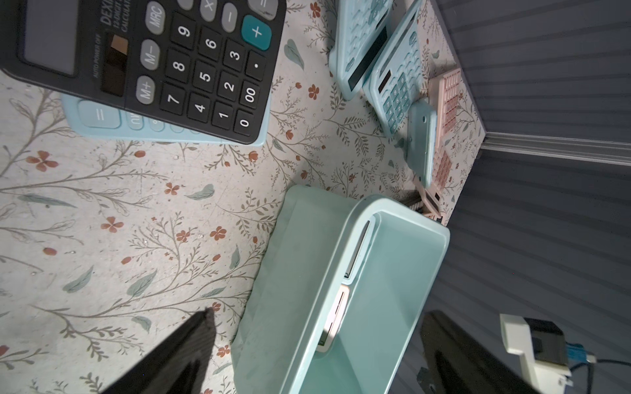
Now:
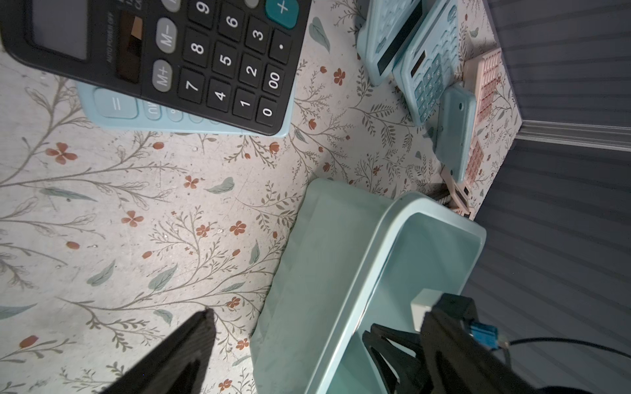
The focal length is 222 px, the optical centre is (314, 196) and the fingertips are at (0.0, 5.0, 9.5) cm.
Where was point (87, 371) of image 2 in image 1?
[59, 383]
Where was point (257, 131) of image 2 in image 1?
[236, 140]
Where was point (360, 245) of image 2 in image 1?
[331, 243]
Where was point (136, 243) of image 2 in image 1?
[115, 248]
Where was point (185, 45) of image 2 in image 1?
[167, 63]
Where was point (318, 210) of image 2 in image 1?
[296, 214]
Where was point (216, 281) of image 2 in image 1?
[196, 286]
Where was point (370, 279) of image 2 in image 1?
[338, 276]
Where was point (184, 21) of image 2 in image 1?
[167, 43]
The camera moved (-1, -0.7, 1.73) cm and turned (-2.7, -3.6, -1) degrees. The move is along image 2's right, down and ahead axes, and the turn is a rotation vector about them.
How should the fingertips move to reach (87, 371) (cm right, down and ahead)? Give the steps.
In image 1: (59, 383)
Lens distortion: small
Corrected for the turn = (59, 383) rotated by (2.7, 3.6, 1) degrees = (94, 351)
Parallax in y = 351 - 371 = -20 px
Pixels from centre = 351 - 196 = 155 px
Depth = (focal length * move down - pixels from centre * move ahead) / parallax = (222 * (-0.7) - 155 * 1.73) / (-20) = (-155.4 - 268.15) / (-20) = -423.55 / (-20) = 21.2 cm
Right of the camera: about -21.8 cm
Down from the camera: about 15.7 cm
Offset = (right, down, depth) - fingertips = (-21.8, 15.7, 21.2) - (0.0, 5.0, 9.5) = (-21.8, 10.7, 11.7) cm
Would closing now pinch that exact spot? no
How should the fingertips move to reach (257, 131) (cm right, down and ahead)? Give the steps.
In image 1: (236, 140)
Lens distortion: small
Corrected for the turn = (236, 140) rotated by (2.7, 3.6, 1) degrees = (252, 129)
Parallax in x = 252 - 257 = -5 px, too small to triangulate
Depth by eye: about 17.2 cm
Right of the camera: about -4.4 cm
Down from the camera: about -4.7 cm
Offset = (right, down, depth) - fingertips = (-4.4, -4.7, 17.2) - (0.0, 5.0, 9.5) = (-4.4, -9.7, 7.7) cm
Would closing now pinch that exact spot? no
